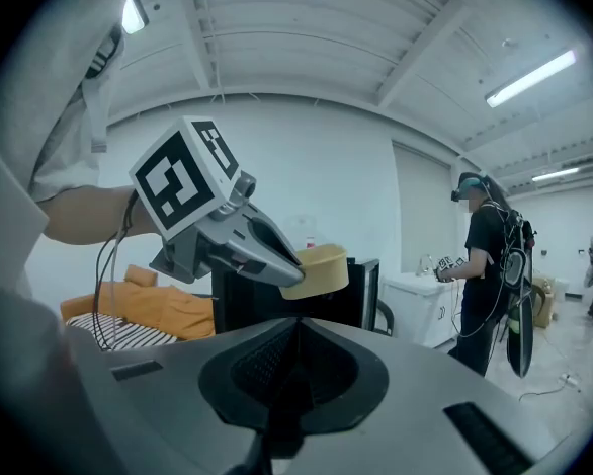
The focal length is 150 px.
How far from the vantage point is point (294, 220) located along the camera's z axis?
3.617 feet

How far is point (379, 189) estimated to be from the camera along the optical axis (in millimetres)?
1390

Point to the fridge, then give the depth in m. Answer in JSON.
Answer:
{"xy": [254, 295], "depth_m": 0.409}

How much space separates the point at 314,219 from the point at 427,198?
1.72 metres

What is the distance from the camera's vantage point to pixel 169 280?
3.770 feet

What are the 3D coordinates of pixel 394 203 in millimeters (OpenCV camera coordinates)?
(1014, -365, 1406)

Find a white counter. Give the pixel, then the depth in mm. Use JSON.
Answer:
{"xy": [422, 306], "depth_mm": 881}

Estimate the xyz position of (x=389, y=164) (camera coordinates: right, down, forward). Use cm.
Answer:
(100.3, -80.7, 142.3)

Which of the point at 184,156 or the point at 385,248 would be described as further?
the point at 385,248

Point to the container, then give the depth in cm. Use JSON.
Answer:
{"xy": [320, 269], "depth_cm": 19.5}

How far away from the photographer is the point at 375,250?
135.6 cm

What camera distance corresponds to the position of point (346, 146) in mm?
1366

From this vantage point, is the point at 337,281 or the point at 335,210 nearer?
the point at 337,281

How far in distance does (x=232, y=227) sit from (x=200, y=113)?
1908 mm

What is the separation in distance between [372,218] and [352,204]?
0.817 ft

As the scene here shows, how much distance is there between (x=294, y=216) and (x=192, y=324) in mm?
1096

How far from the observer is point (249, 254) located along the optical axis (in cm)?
14.4

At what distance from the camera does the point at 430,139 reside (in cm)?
155.0

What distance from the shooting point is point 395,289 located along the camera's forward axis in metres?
1.17

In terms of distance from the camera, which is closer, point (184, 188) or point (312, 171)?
point (184, 188)
